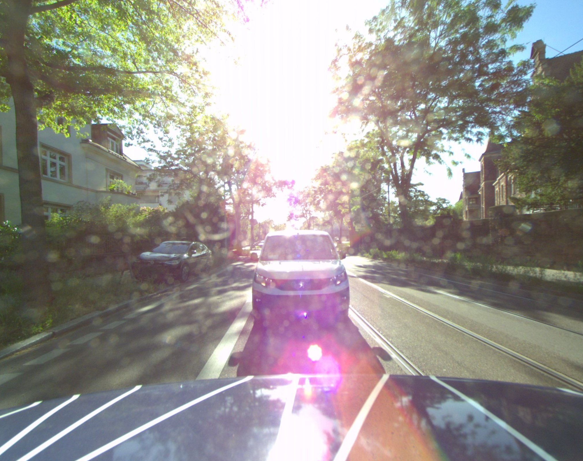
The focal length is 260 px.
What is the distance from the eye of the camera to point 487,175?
2160 inches

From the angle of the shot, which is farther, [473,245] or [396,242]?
[396,242]

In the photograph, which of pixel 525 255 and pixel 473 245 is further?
pixel 473 245

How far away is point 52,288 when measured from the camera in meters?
5.81

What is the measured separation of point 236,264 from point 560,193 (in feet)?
71.4

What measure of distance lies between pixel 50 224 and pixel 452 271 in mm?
19146

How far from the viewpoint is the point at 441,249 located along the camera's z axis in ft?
56.7

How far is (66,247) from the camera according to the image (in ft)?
33.3

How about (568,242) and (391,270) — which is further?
(391,270)

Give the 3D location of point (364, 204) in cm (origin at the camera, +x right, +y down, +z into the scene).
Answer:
(1172, -405, 4205)

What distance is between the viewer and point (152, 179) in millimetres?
15879

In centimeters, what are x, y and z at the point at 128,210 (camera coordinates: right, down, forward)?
(-1154, -138, 1912)

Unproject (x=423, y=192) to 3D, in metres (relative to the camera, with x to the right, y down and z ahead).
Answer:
(22.05, -6.21, 43.95)

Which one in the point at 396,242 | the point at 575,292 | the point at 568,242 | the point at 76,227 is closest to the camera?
the point at 575,292

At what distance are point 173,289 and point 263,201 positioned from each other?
101 ft

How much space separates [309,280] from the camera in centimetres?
437

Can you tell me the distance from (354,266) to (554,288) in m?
9.06

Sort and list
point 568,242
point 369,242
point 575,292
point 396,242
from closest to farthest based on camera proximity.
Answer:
point 575,292
point 568,242
point 396,242
point 369,242

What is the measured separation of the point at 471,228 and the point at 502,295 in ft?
27.7

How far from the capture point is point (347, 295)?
4501 millimetres

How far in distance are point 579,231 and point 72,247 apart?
61.2 feet

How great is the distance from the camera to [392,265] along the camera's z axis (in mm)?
15510

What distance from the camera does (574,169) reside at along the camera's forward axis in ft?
39.0
